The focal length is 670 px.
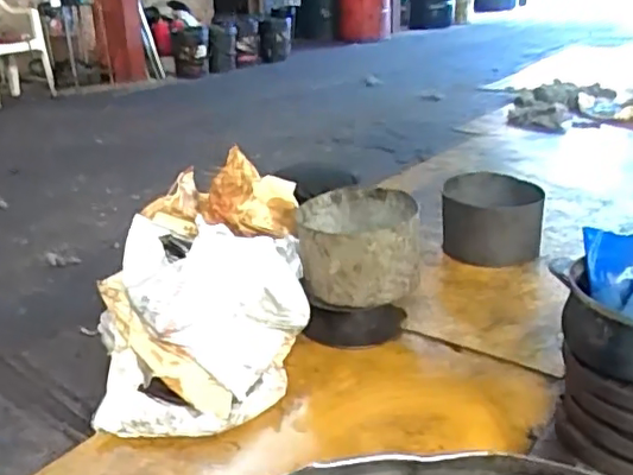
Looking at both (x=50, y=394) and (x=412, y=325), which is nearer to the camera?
(x=50, y=394)

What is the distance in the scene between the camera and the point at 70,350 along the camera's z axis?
1.636 m

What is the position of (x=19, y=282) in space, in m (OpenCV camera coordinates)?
(-0.916, 0.138, 2.035)

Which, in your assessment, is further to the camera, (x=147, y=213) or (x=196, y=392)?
(x=147, y=213)

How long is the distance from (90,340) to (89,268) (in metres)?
0.371

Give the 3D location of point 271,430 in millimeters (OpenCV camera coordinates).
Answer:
(-91, 383, 1349)

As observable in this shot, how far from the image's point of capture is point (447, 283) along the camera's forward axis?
1.840 meters

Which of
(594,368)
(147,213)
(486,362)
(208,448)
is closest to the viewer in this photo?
(594,368)

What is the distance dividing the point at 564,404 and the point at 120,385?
33.07 inches

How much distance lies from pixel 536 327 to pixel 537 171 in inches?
55.17

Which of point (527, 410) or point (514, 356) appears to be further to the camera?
point (514, 356)

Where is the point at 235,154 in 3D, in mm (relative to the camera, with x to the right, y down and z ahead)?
(-202, -206, 1666)

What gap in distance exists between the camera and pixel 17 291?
198.1 cm

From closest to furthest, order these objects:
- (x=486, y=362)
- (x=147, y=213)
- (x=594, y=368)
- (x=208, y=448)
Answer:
(x=594, y=368)
(x=208, y=448)
(x=486, y=362)
(x=147, y=213)

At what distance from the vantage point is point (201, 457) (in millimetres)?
1269

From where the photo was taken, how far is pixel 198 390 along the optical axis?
1.373 meters

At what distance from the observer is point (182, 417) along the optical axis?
1324mm

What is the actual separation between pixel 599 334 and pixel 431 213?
146.3cm

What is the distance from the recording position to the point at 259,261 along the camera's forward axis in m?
1.572

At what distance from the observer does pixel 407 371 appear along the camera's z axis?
149.6 cm

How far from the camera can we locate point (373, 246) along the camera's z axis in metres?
1.477

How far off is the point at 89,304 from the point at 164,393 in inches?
20.97

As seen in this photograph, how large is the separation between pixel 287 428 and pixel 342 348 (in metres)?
0.290
